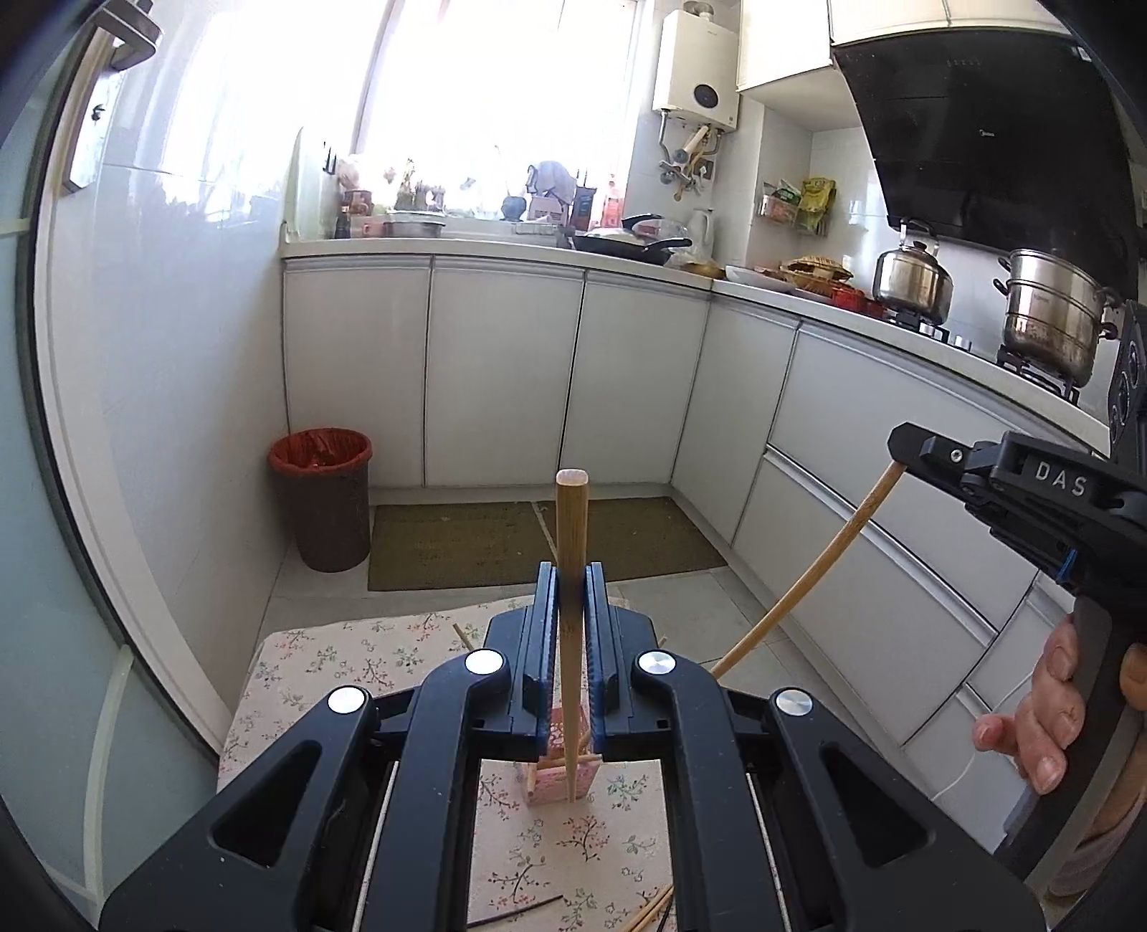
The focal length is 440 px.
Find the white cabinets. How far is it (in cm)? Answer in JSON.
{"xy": [502, 373], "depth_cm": 116.1}
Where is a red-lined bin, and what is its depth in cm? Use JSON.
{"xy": [323, 498], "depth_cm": 87.5}
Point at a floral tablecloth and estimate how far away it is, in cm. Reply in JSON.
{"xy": [343, 666], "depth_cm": 47.6}
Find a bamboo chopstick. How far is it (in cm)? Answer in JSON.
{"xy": [572, 530], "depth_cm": 10.5}
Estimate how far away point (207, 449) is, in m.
0.575
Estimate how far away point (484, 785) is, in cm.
38.0
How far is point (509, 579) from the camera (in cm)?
107.7
